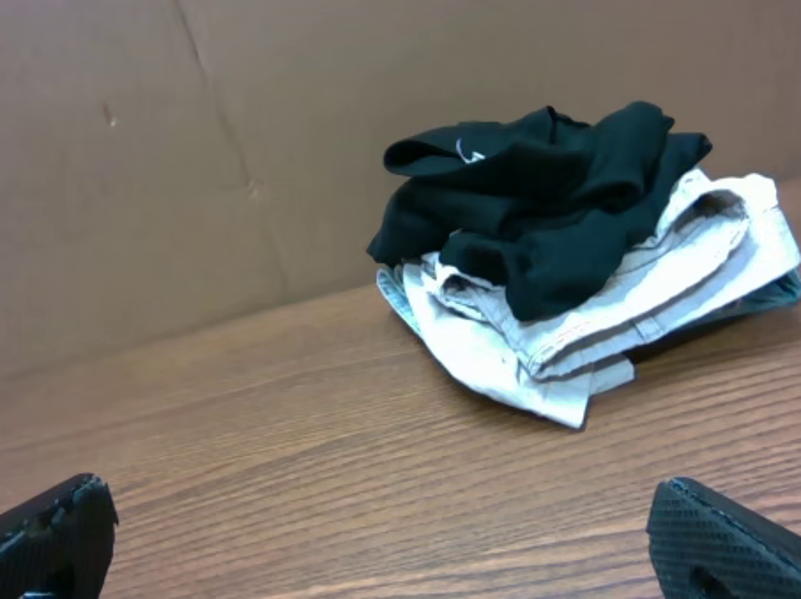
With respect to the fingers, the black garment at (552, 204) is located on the right.
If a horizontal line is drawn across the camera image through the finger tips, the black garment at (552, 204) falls above it.
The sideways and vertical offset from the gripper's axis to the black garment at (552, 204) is 4.5 inches right and 1.3 inches down.
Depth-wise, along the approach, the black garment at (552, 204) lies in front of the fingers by 12.2 inches.
